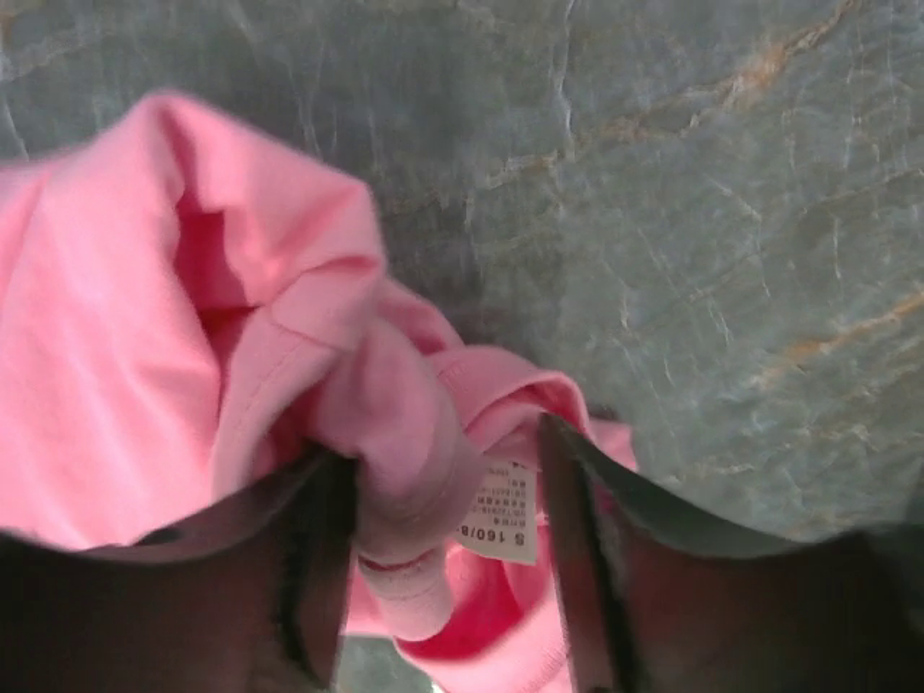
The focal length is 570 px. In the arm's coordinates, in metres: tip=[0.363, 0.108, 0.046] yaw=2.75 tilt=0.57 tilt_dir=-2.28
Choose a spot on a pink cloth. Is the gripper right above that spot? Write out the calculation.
Pink cloth: pixel (139, 303)
Where the gripper would land: (452, 426)
Offset right in the picture ≈ -0.065 m
Offset up in the picture ≈ 0.040 m
Picture right, in the arm's axes = (cos(yaw), sin(yaw)) = (cos(2.75), sin(2.75)) = (-0.924, 0.382)
Picture up, in the arm's axes = (-sin(yaw), cos(yaw)) = (-0.382, -0.924)
Move = offset right × picture right + offset up × picture up = -0.065 × (-0.924, 0.382) + 0.040 × (-0.382, -0.924) = (0.045, -0.062) m
Target = tip + move = (0.363, 0.108) + (0.045, -0.062) = (0.408, 0.046) m
Distance to move = √(0.045² + (-0.062)²) = 0.077 m
Lined up (within 0.02 m)? 0.077 ≥ 0.02, so no
